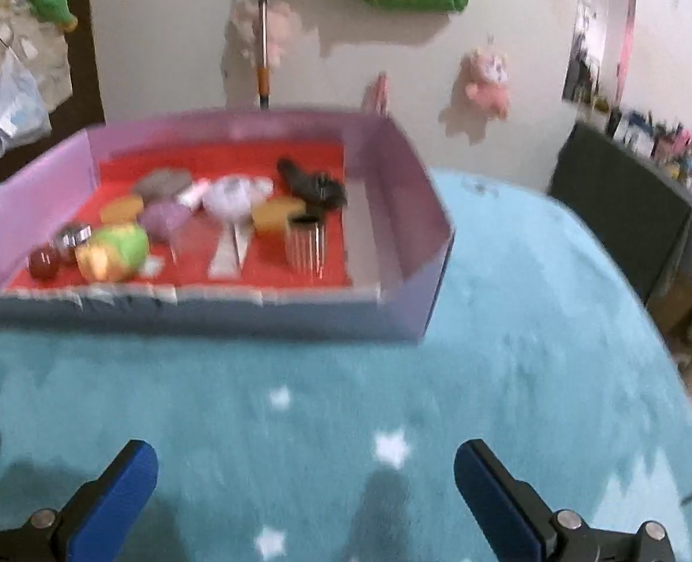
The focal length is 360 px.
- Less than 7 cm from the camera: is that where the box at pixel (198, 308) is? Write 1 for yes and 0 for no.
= 0
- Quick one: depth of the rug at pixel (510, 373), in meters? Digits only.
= 0.17
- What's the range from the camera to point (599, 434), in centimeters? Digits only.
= 15
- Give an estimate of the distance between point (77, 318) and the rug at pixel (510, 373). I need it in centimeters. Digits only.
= 24
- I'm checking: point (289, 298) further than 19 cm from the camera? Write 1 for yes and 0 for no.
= 0
